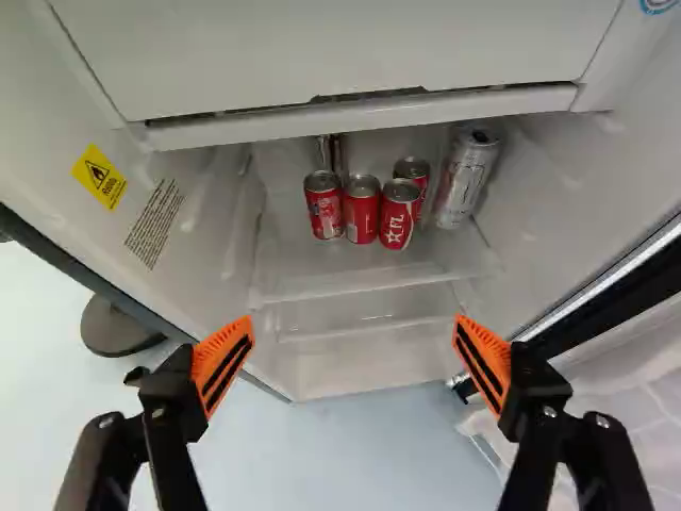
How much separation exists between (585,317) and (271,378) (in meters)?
0.46

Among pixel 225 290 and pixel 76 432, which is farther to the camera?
pixel 76 432

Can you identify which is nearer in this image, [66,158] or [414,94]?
[66,158]

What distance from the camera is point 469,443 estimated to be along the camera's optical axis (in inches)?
22.35

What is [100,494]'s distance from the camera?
0.08 m

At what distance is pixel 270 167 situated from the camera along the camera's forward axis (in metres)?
0.50

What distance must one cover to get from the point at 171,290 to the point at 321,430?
0.53 meters

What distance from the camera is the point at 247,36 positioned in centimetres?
13.7

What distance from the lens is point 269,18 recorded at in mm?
132

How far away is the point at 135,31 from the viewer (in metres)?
0.12

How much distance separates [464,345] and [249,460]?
2.058 ft

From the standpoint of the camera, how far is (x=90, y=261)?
15.5 cm

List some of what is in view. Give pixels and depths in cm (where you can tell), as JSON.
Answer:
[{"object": "tall silver can", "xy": [465, 180], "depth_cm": 36.4}, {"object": "shelf", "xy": [351, 279]}]

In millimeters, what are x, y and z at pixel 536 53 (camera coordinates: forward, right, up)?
(170, 128, 146)

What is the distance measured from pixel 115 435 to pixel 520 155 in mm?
438

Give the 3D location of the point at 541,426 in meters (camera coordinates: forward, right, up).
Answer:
(0.098, 0.074, -0.063)

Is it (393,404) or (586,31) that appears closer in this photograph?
(586,31)

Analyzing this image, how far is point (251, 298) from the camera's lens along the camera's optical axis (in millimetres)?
380
